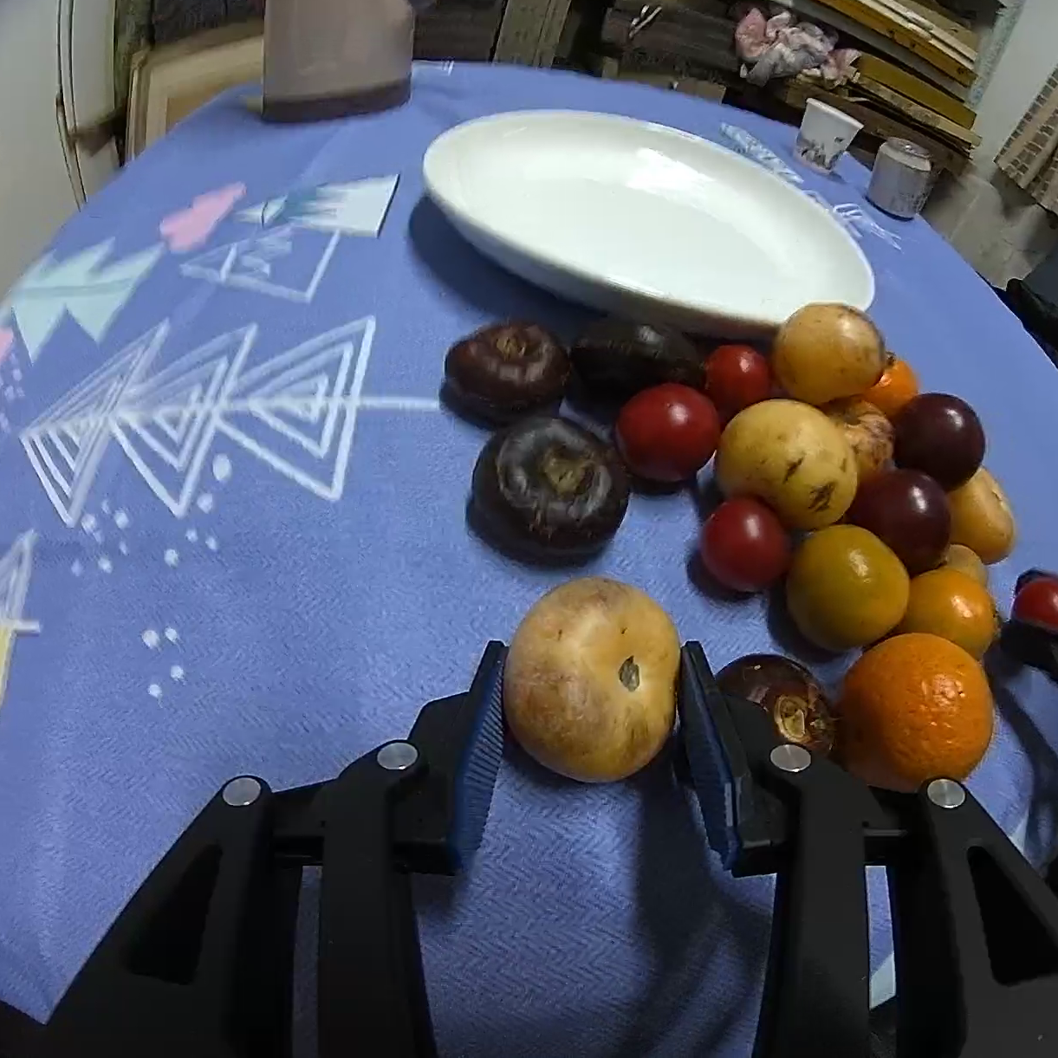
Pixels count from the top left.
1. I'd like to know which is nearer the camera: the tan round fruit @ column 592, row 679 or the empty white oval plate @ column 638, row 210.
the tan round fruit
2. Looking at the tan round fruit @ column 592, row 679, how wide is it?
36 mm
